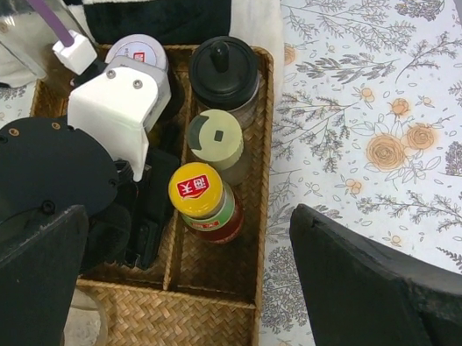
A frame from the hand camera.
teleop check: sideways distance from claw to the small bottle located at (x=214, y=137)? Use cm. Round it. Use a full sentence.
The side-to-side move that centers the gripper on the small bottle located at (x=214, y=137) is 2 cm to the right.
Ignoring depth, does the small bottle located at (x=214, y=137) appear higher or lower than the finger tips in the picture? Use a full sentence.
The small bottle located at (x=214, y=137) is higher in the picture.
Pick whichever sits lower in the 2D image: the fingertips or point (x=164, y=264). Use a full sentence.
In the 2D image, point (x=164, y=264) appears lower than the fingertips.
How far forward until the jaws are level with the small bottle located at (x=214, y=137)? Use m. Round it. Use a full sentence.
Counting only the direction the gripper points, the small bottle located at (x=214, y=137) is ahead of the jaw tips by 0.14 m.
